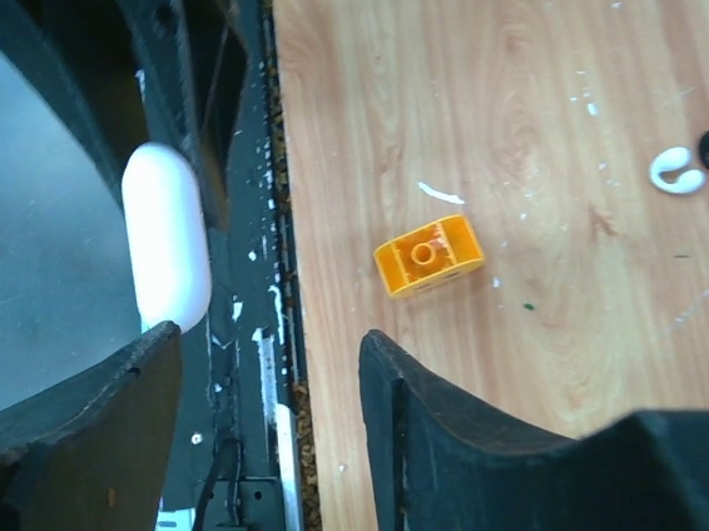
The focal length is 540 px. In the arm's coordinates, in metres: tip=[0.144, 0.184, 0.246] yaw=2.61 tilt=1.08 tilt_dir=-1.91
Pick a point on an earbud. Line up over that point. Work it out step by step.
Earbud: pixel (673, 158)
Going straight down, the gripper lands at: (405, 352)
Gap right in the picture ≈ 0.163 m
Gap up in the picture ≈ 0.108 m
Picture right, in the arm's axes = (cos(yaw), sin(yaw)) = (cos(2.61), sin(2.61)) = (-0.862, 0.507)
Picture up, in the arm's axes = (-sin(yaw), cos(yaw)) = (-0.507, -0.862)
Move = gap right × picture right + gap up × picture up = 0.163 × (-0.862, 0.507) + 0.108 × (-0.507, -0.862) = (-0.195, -0.010) m
Target = tip + move = (0.144, 0.184) + (-0.195, -0.010) = (-0.051, 0.174) m
Distance to move = √((-0.195)² + (-0.010)²) = 0.195 m
Lined up before the move (within 0.02 m)? 0.195 ≥ 0.02, so no
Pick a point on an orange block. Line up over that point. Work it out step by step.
Orange block: pixel (426, 257)
Going straight down, the gripper lands at: (405, 352)
Gap right in the picture ≈ 0.020 m
Gap up in the picture ≈ 0.058 m
Picture right, in the arm's axes = (cos(yaw), sin(yaw)) = (cos(2.61), sin(2.61)) = (-0.862, 0.507)
Picture up, in the arm's axes = (-sin(yaw), cos(yaw)) = (-0.507, -0.862)
Move = gap right × picture right + gap up × picture up = 0.020 × (-0.862, 0.507) + 0.058 × (-0.507, -0.862) = (-0.047, -0.040) m
Target = tip + move = (0.144, 0.184) + (-0.047, -0.040) = (0.097, 0.144) m
Distance to move = √((-0.047)² + (-0.040)²) = 0.062 m
Lined up before the move (within 0.02 m)? 0.062 ≥ 0.02, so no
